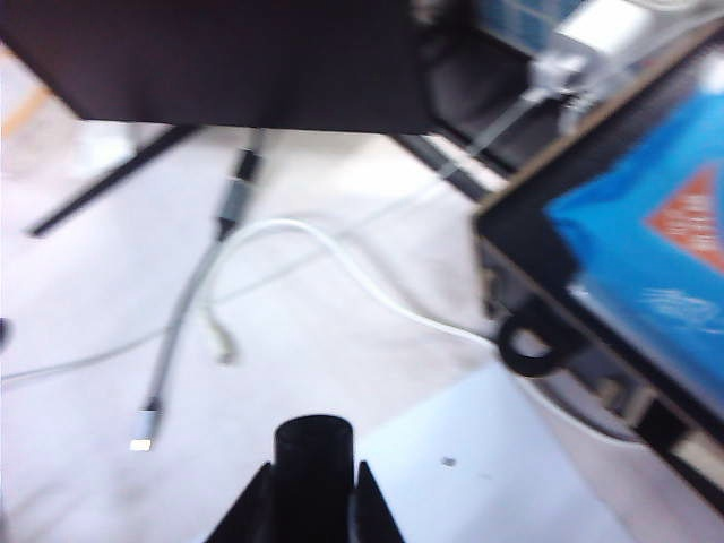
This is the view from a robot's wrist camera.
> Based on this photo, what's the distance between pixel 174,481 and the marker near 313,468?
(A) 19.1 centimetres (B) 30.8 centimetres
B
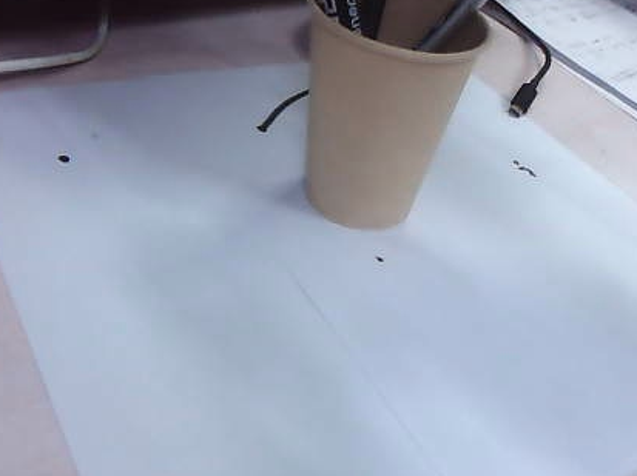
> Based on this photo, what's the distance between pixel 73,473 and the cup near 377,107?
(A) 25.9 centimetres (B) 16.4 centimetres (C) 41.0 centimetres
B
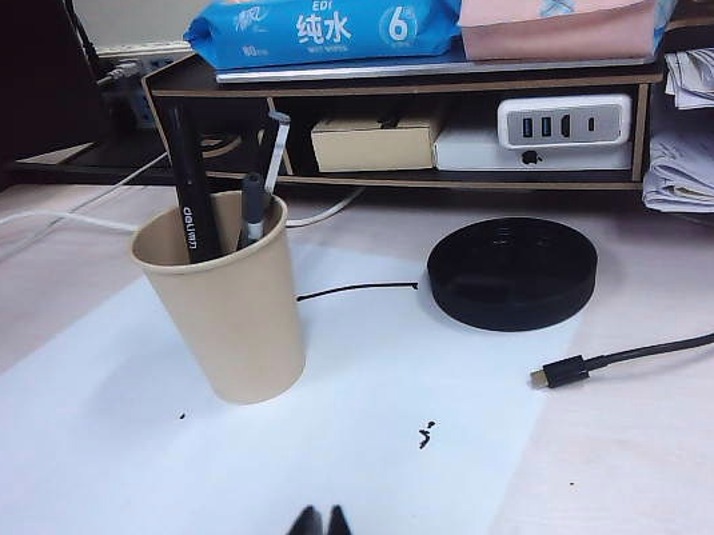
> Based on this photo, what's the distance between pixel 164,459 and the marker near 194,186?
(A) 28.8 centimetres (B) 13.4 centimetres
B
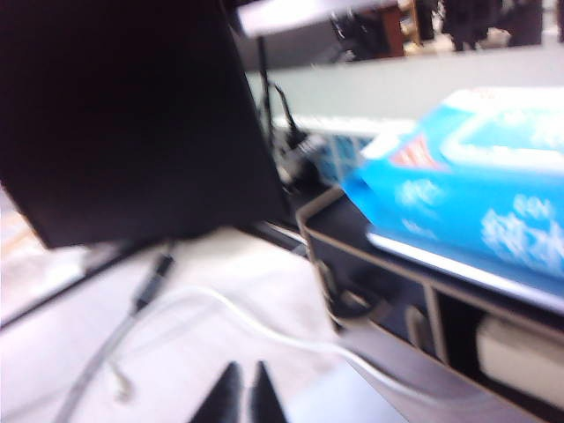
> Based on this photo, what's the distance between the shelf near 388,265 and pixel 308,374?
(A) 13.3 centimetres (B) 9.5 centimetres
A
